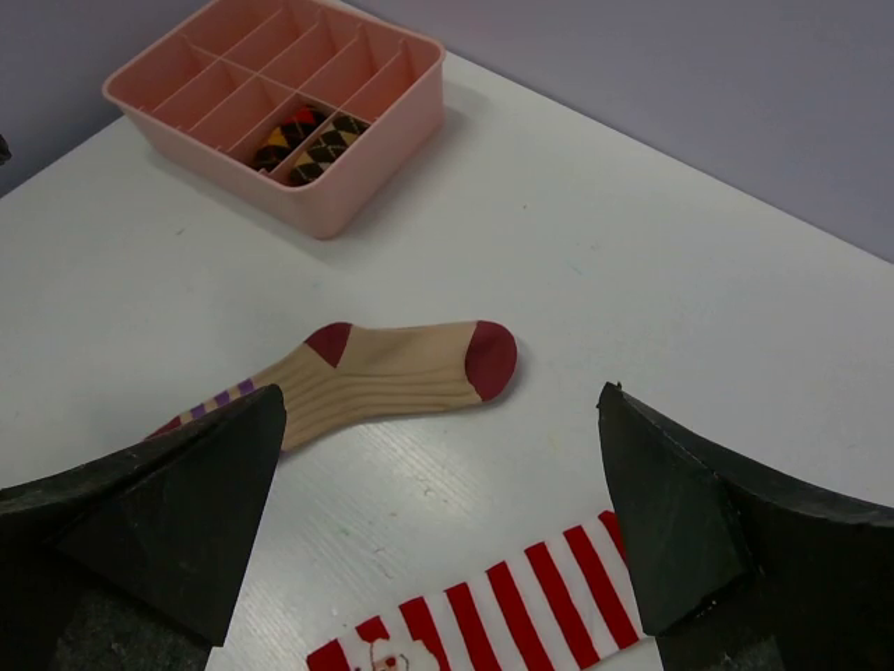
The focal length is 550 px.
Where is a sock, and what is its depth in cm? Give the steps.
Position in the image: (349, 373)
Endpoints: (319, 330), (342, 425)
Apparent size = √((342 − 319)² + (425 − 330)²) = 98 px
True size ≈ 8.9 cm
Depth = focal length × true size / apparent size = 550 × 8.9 / 98 = 49.9 cm
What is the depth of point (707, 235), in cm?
51.9
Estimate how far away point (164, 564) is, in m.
0.09
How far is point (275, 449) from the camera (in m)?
0.15
